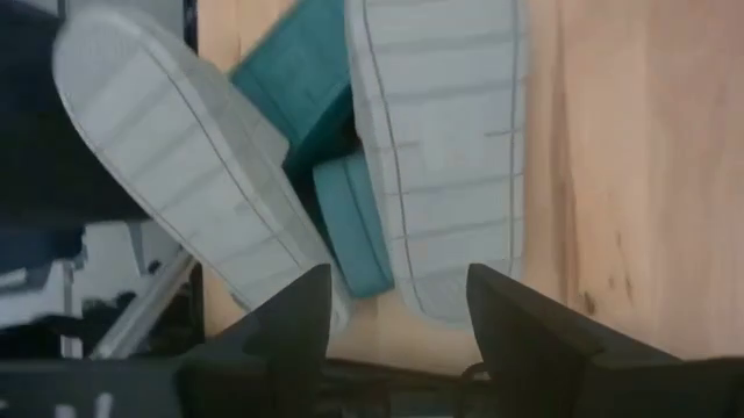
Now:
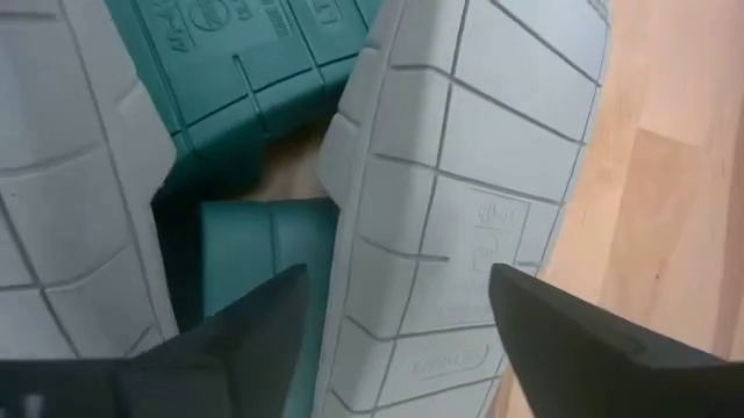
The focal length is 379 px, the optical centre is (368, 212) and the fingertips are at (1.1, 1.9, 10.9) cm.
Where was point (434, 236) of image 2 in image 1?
[400, 131]
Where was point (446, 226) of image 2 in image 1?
[406, 123]
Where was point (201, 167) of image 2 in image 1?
[309, 148]
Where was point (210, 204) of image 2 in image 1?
[316, 165]
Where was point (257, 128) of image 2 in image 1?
[328, 119]
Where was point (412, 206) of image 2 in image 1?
[376, 121]
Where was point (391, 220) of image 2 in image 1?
[374, 135]
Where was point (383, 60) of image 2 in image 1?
[350, 59]
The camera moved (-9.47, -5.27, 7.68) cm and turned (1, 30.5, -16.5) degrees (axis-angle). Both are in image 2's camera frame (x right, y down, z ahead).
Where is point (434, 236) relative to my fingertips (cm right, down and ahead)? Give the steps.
In image 1: (400, 131)
Lens distortion: small
Without the rotation = (400, 131) rotated by (-1, -30.5, 16.5) degrees = (214, 114)
Disparity in x = 214 − 434 = -220 px
Pixels from centre = 214 − 368 = -154 px
Depth = (focal length × move right − pixels from centre × move ahead) ÷ disparity = (379 × (-9.47) − (-154) × 7.68) ÷ (-220) = (-3589.13 − (-1182.72)) ÷ (-220) = -2406.41 ÷ (-220) = 10.9 cm
Right of the camera = (x − centre x) × depth ÷ focal length = (434 − 368) × 10.9 ÷ 379 = 1.9 cm
Down from the camera = (y − centre y) × depth ÷ focal length = (236 − 212) × 10.9 ÷ 379 = 0.7 cm
From the fingertips = (right, down, depth) − fingertips = (1.9, 0.7, 10.9) − (1.1, 1.9, 10.9) = (0.8, -1.2, 0.0) cm
Would the fingertips close on that exact spot? maybe
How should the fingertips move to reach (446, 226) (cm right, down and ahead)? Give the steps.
In image 1: (406, 123)
Lens distortion: small
Without the rotation = (406, 123) rotated by (-1, -30.5, 16.5) degrees = (223, 108)
Disparity in x = 223 − 446 = -223 px
Pixels from centre = 223 − 368 = -145 px
Depth = (focal length × move right − pixels from centre × move ahead) ÷ disparity = (379 × (-9.47) − (-145) × 7.68) ÷ (-223) = (-3589.13 − (-1113.6)) ÷ (-223) = -2475.53 ÷ (-223) = 11.1 cm
Right of the camera = (x − centre x) × depth ÷ focal length = (446 − 368) × 11.1 ÷ 379 = 2.3 cm
Down from the camera = (y − centre y) × depth ÷ focal length = (226 − 212) × 11.1 ÷ 379 = 0.4 cm
From the fingertips = (right, down, depth) − fingertips = (2.3, 0.4, 11.1) − (1.1, 1.9, 10.9) = (1.2, -1.5, 0.2) cm
Would the fingertips close on that exact spot? maybe
